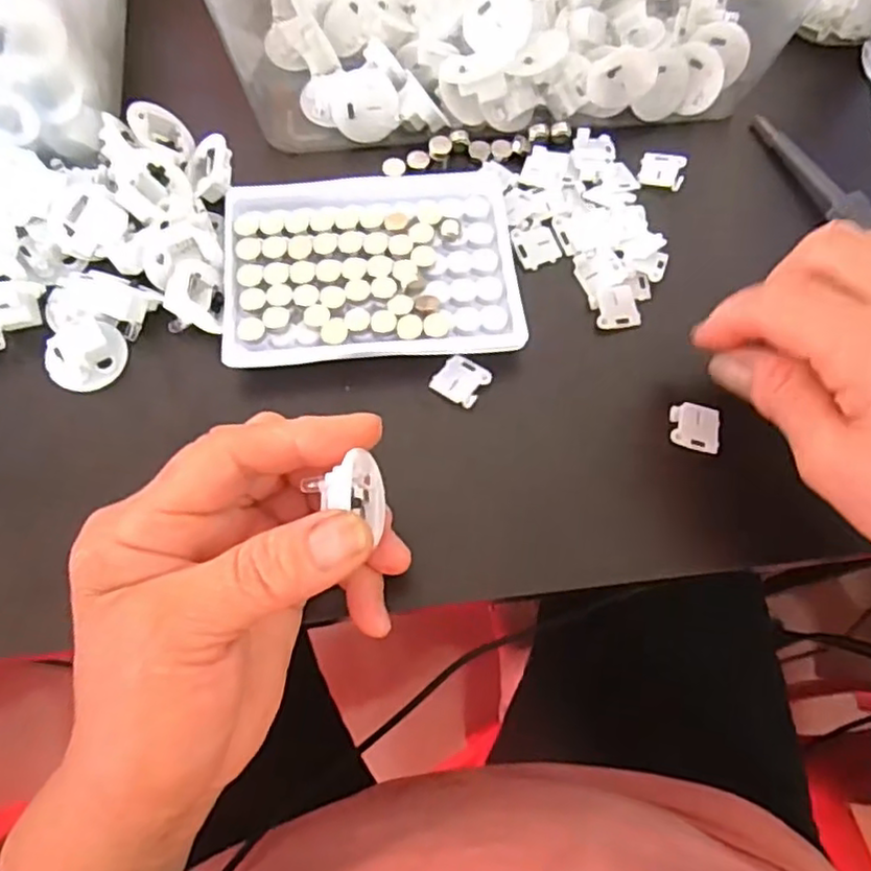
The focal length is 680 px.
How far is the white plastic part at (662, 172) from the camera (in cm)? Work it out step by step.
Edge pixels: (638, 170), (684, 179)
Actual span ≈ 2.4 cm
Span in pixels = √((684 - 638)² + (179 - 170)²) = 47 px
Distance = focal length × actual span / span in pixels = 680 × 2.4 / 47 = 34.7 cm
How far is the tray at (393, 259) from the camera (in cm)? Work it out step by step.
Edge pixels: (222, 280), (514, 261)
Actual span ≈ 13.4 cm
Span in pixels = √((514 - 222)² + (280 - 261)²) = 293 px
Distance = focal length × actual span / span in pixels = 680 × 13.4 / 293 = 31.1 cm
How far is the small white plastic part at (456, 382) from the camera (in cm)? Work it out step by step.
Edge pixels: (433, 375), (476, 400)
Actual span ≈ 2.2 cm
Span in pixels = √((476 - 433)² + (400 - 375)²) = 50 px
Distance = focal length × actual span / span in pixels = 680 × 2.2 / 50 = 29.9 cm
